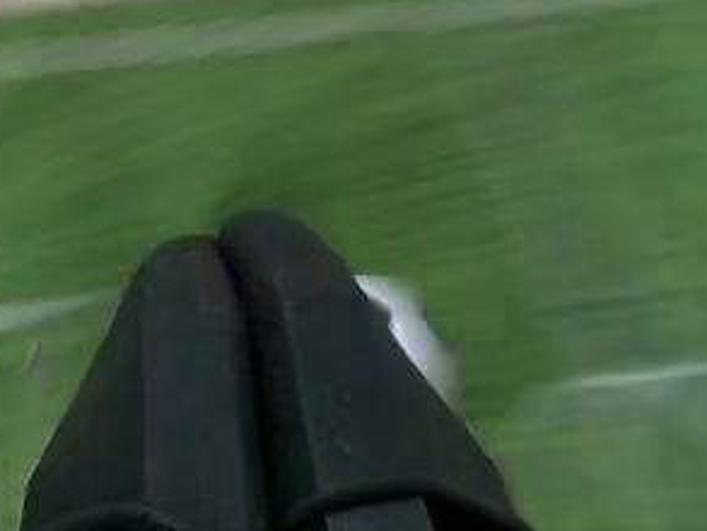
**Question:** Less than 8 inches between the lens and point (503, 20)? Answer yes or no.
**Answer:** yes

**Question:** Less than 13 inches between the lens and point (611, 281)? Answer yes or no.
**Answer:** yes

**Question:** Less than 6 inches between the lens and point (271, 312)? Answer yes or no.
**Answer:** yes

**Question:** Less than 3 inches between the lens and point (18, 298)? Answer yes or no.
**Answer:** no

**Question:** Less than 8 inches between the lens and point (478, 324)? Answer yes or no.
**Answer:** yes

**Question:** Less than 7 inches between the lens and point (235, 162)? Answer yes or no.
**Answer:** yes

